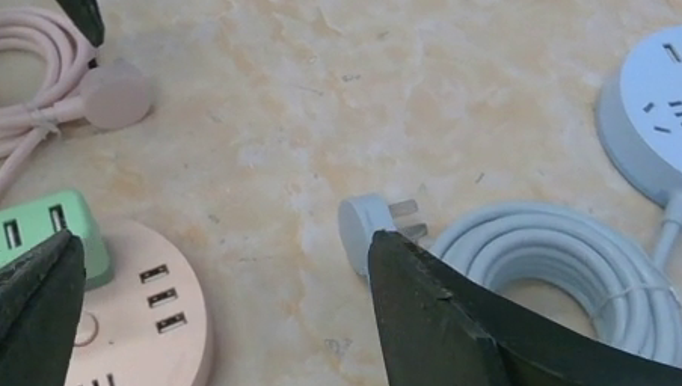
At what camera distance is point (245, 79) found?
37.2cm

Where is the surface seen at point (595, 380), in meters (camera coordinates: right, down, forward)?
(0.026, 0.019, 0.073)

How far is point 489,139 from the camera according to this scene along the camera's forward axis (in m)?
0.37

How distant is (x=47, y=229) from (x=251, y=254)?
109 millimetres

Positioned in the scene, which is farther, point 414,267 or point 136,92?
point 136,92

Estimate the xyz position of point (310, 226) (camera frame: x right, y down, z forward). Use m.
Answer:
(-0.017, 0.017, 0.332)

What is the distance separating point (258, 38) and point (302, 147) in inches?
3.18

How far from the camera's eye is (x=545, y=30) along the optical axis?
0.41m

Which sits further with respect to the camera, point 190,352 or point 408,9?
point 408,9

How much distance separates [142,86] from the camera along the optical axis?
0.34 m

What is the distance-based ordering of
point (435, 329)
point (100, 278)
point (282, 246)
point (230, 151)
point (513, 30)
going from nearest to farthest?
point (435, 329) < point (100, 278) < point (282, 246) < point (230, 151) < point (513, 30)

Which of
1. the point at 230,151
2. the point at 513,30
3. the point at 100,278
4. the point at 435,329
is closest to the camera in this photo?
the point at 435,329

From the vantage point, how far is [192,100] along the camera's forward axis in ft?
1.19

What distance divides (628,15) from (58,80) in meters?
0.34

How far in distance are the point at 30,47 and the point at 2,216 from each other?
0.17m

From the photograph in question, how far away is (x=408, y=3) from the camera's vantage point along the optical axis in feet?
1.34

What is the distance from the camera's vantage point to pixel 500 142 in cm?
36.6

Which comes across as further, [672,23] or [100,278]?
[672,23]

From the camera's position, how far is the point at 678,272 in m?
0.34

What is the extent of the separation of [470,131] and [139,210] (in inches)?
7.18

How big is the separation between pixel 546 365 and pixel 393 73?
315mm

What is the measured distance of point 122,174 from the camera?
33.6cm

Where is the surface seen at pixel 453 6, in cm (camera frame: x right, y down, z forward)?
(6.8, -11.5, 41.0)
